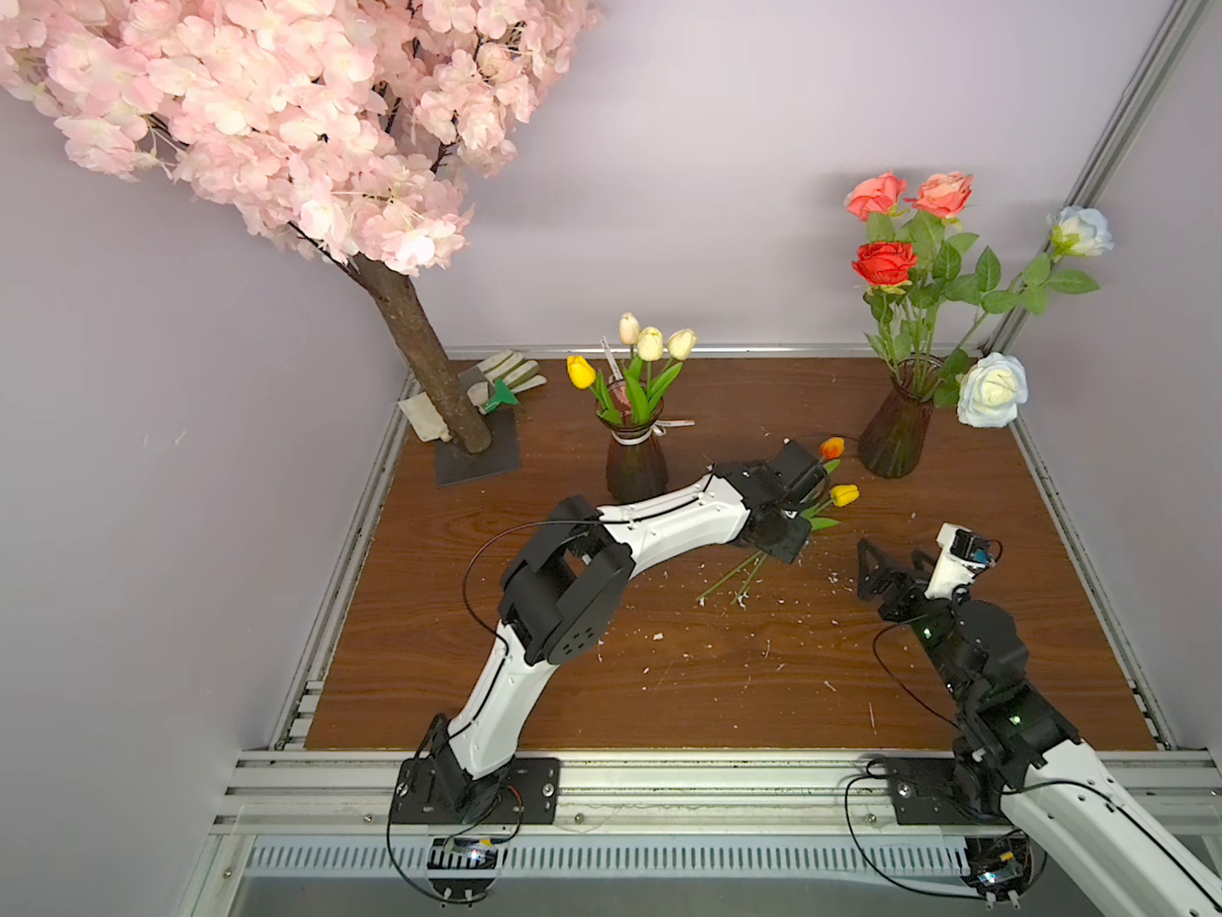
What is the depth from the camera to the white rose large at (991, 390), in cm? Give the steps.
Real size ~ 8.9 cm
Opposite edges: (991, 352), (991, 428)
Apparent size = 428 - 352 = 76 px
Focal length ~ 610 px
Depth = focal length * real size / apparent size = 610 * 8.9 / 76 = 71.4 cm
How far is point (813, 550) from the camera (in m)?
0.958
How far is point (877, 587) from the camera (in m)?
0.735
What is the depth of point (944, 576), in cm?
71.9
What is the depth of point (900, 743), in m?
0.786
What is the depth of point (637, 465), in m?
0.933
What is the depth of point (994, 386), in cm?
70.5
